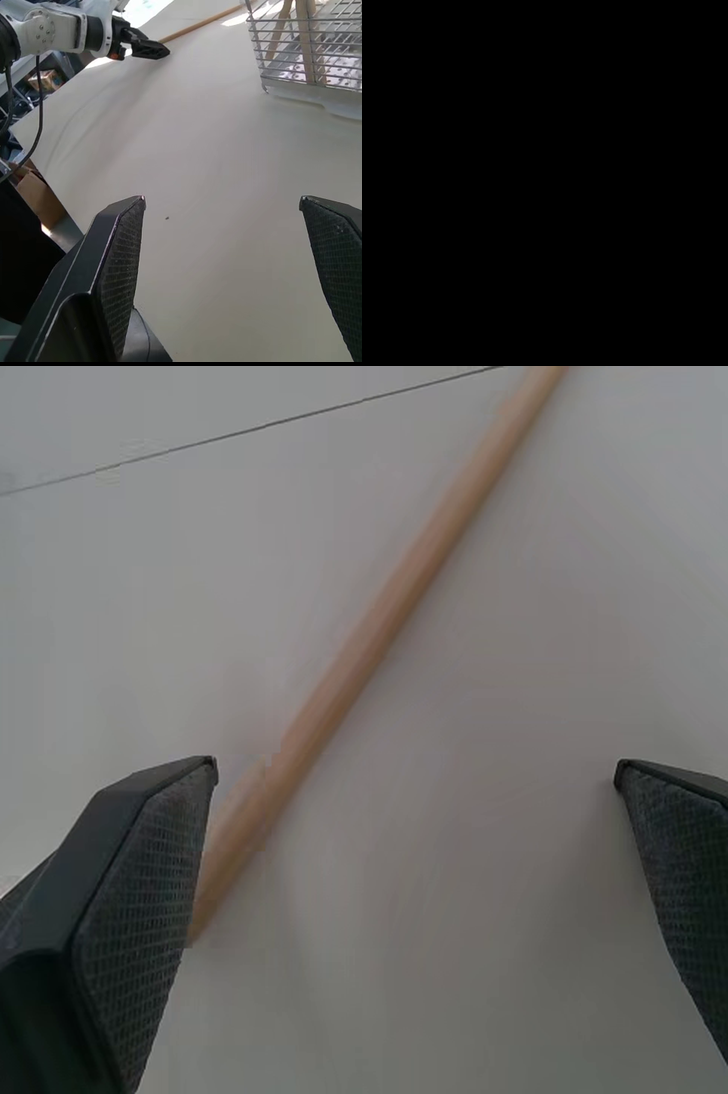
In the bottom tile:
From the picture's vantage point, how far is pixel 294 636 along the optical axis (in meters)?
0.12

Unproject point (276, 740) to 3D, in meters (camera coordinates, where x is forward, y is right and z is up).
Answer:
(0.115, -0.017, -0.002)

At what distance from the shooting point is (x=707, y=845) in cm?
7.5

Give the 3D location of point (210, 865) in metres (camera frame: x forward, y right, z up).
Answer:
(0.108, -0.028, -0.025)

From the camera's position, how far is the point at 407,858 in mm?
105

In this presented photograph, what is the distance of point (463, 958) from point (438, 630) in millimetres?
62

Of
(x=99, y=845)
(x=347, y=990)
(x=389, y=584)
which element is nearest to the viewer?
(x=99, y=845)

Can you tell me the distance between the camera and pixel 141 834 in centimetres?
6.9

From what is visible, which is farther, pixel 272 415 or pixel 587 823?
pixel 272 415

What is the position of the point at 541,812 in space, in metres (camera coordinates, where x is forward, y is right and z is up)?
(0.107, 0.031, -0.015)

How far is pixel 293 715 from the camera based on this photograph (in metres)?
0.12

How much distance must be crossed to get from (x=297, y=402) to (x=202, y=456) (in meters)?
0.03

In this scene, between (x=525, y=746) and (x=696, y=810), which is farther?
(x=525, y=746)

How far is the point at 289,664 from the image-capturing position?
0.12m

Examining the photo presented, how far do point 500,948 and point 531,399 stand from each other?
0.409 feet

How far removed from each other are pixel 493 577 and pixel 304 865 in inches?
2.75

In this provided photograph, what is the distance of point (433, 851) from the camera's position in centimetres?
10.5

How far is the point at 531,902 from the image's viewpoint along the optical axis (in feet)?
0.33

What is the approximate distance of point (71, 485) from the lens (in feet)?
0.54

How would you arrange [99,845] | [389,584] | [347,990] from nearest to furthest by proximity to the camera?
[99,845] → [347,990] → [389,584]

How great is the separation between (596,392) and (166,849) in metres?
0.14

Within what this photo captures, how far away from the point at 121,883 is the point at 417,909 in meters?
0.05

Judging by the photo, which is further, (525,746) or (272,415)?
(272,415)
